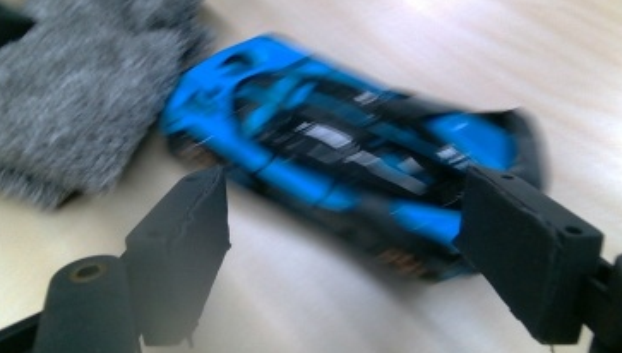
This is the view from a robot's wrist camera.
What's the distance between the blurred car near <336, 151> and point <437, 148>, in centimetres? 3.6
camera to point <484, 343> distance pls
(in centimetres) 12.9
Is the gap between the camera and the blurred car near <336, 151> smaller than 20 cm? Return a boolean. True
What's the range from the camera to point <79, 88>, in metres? 0.149
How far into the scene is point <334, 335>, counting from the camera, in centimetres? 13.1
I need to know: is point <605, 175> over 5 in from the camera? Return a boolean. True
